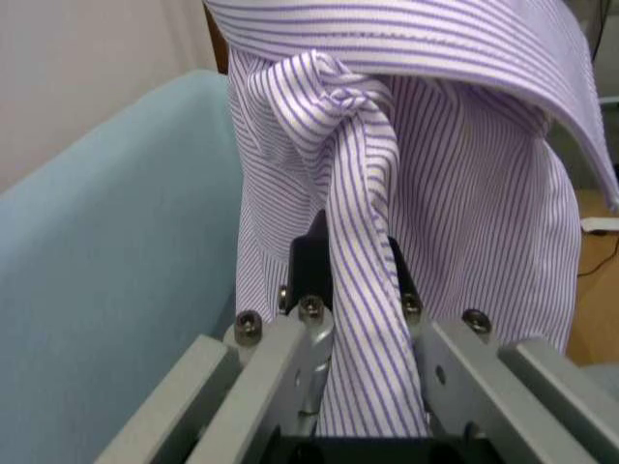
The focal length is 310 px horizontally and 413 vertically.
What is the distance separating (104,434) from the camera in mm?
469

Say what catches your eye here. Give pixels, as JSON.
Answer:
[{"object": "bunched cloth", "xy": [358, 222]}]

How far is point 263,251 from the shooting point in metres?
0.189
